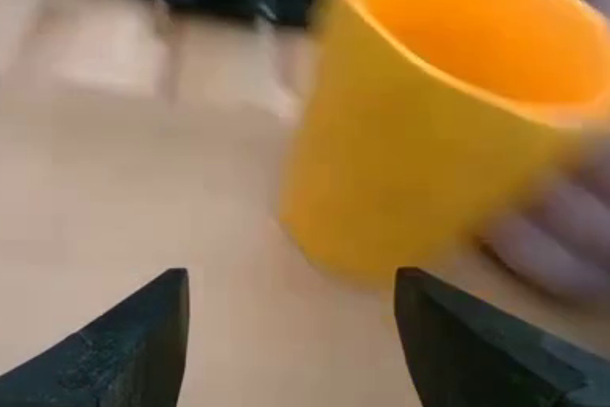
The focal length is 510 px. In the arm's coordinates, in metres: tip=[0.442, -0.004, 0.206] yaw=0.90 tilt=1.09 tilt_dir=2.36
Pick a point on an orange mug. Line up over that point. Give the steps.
Orange mug: at (451, 119)
Where the gripper would land: (235, 398)
Gap right in the picture ≈ 0.035 m
Gap up in the picture ≈ 0.039 m
Picture right, in the arm's axes = (cos(yaw), sin(yaw)) = (cos(0.90), sin(0.90)) = (0.622, 0.783)
Picture up, in the arm's axes = (-sin(yaw), cos(yaw)) = (-0.783, 0.622)
Move = gap right * picture right + gap up * picture up = 0.035 * (0.622, 0.783) + 0.039 * (-0.783, 0.622) = (-0.009, 0.052) m
New position = tip + move = (0.442, -0.004) + (-0.009, 0.052) = (0.433, 0.048) m
Length of the move = sqrt((-0.009)^2 + 0.052^2) = 0.053 m
Lined up already (within 0.02 m)? 0.053 >= 0.02, so no
